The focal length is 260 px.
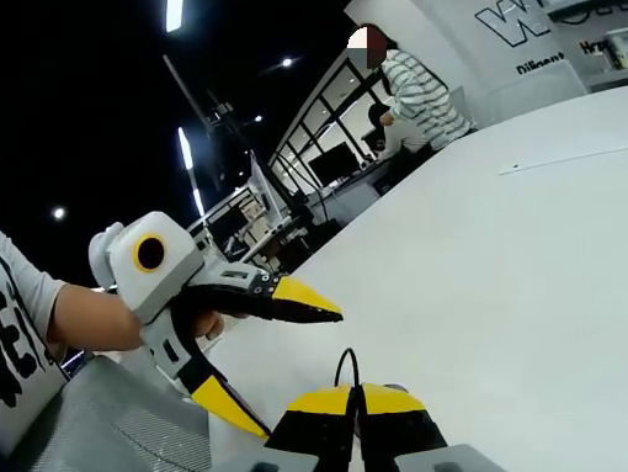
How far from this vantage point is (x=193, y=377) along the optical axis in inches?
5.34

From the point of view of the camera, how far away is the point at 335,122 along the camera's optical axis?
13.572 feet

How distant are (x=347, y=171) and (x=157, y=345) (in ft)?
9.44

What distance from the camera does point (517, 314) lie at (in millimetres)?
131

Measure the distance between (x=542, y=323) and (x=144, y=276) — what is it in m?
0.27

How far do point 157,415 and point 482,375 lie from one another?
388 mm

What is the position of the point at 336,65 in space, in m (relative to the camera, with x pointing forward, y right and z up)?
(3.319, 0.246, 2.569)

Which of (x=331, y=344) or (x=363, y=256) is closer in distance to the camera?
(x=331, y=344)

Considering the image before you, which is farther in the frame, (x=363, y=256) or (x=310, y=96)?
(x=310, y=96)

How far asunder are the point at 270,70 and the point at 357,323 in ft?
12.99

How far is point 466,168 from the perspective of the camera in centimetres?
52.0

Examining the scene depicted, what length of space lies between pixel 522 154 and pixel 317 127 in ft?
14.87

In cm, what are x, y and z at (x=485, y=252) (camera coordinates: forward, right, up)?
(21.8, 16.9, -1.3)

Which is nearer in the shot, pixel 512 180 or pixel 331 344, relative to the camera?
pixel 331 344

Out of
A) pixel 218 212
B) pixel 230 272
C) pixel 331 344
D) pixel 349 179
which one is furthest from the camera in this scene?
pixel 218 212

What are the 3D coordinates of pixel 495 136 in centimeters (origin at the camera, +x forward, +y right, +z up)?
(60.3, 52.6, 31.9)

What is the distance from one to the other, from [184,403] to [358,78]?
4.12 m

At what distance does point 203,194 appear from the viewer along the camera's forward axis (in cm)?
453.6

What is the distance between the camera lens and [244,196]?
526.8 centimetres

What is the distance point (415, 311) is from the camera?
0.22 meters

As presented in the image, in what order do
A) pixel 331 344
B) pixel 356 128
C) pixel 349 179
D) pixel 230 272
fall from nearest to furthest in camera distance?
pixel 230 272
pixel 331 344
pixel 349 179
pixel 356 128

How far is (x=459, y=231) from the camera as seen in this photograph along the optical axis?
0.957ft

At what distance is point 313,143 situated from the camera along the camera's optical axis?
4705 millimetres
